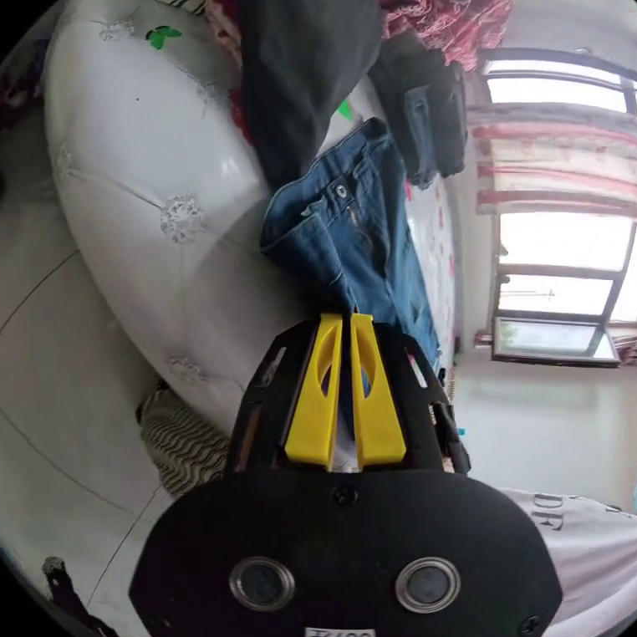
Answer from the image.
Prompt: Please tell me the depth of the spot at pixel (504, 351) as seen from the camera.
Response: 1.74 metres

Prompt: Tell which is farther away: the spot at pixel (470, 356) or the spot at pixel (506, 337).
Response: the spot at pixel (470, 356)

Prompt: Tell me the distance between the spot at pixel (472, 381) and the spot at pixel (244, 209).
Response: 2.60 metres

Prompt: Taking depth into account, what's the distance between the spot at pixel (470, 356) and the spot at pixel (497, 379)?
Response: 0.43 metres

